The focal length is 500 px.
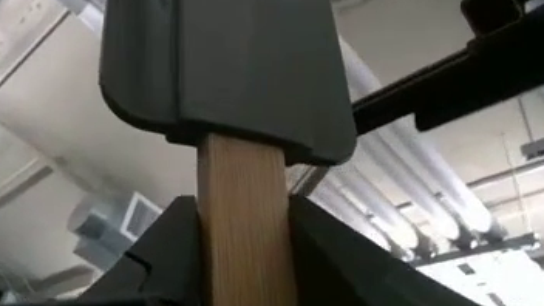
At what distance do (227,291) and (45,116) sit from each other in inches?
114.39

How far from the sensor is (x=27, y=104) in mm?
2634

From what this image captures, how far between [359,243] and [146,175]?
9.828 feet

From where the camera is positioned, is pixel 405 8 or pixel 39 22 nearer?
pixel 405 8

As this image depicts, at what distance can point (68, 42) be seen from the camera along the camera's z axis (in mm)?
2296

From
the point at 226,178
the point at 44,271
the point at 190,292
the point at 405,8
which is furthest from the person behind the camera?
the point at 44,271

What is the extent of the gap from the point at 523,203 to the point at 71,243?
9.688 ft

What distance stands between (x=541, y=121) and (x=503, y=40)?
1.692m

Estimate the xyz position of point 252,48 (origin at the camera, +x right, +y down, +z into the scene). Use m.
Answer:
(-0.005, -0.024, 0.115)

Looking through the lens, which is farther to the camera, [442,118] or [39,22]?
[39,22]

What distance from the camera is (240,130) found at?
10.4 centimetres

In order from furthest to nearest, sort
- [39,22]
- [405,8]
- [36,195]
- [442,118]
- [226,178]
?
[36,195] > [39,22] > [405,8] > [442,118] > [226,178]

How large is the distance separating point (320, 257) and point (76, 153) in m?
3.054

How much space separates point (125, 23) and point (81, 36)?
238.7 cm

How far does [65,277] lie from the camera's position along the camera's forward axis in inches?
159.99

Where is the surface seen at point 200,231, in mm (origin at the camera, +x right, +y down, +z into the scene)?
(-13, 14, 92)

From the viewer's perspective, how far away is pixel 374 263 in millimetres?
77

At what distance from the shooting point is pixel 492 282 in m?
2.470

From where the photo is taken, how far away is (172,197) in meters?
3.109

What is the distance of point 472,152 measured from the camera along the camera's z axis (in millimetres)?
2384

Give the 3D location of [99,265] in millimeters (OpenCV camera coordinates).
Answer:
(-1071, 698, 3026)

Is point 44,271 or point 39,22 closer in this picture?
point 39,22

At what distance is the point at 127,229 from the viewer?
9.342ft
